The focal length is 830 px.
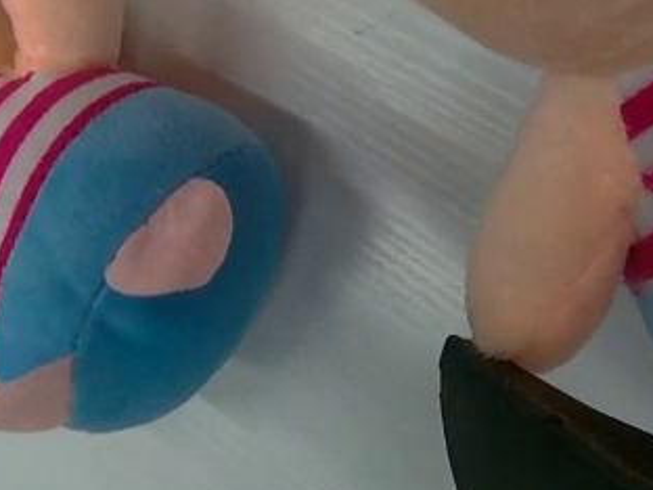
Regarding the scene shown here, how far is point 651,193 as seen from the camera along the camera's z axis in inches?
4.73

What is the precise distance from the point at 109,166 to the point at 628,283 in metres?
0.103

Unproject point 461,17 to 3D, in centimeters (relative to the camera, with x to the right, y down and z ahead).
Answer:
(1.8, -3.1, 11.6)

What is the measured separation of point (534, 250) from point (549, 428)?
3.4 cm

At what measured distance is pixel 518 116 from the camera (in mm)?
191

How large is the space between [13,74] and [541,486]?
5.75 inches

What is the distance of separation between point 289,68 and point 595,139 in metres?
0.108

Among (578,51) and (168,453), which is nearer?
(578,51)

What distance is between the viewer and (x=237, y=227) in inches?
7.25

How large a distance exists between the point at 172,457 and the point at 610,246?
17.8 cm

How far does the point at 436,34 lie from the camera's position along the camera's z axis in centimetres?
19.6

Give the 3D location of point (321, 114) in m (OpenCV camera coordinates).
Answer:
(-0.002, -0.033, 0.214)

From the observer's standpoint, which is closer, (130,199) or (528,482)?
(528,482)

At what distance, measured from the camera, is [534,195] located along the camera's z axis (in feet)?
0.424

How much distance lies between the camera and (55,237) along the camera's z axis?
0.173 metres

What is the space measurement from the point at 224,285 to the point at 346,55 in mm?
66

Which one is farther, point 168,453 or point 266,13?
point 168,453

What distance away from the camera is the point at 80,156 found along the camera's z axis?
17.4cm

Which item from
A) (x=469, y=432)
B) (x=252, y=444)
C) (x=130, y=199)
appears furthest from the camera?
(x=252, y=444)

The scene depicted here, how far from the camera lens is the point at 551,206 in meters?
0.127

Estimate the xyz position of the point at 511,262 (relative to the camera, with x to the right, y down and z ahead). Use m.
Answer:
(0.028, 0.003, 0.131)

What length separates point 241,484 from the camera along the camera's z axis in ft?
0.821

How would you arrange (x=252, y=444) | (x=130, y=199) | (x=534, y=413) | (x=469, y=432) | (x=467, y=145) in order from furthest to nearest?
1. (x=252, y=444)
2. (x=467, y=145)
3. (x=130, y=199)
4. (x=469, y=432)
5. (x=534, y=413)
